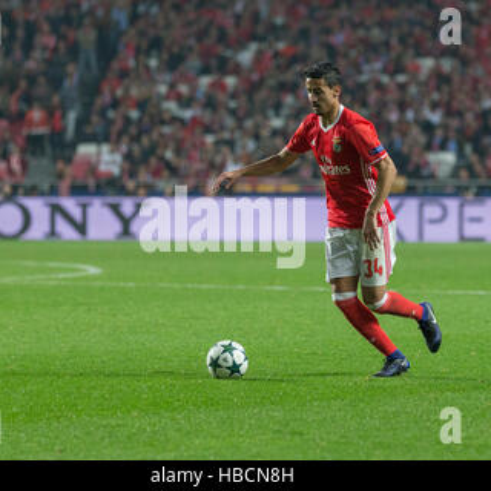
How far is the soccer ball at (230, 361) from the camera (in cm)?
1696.9
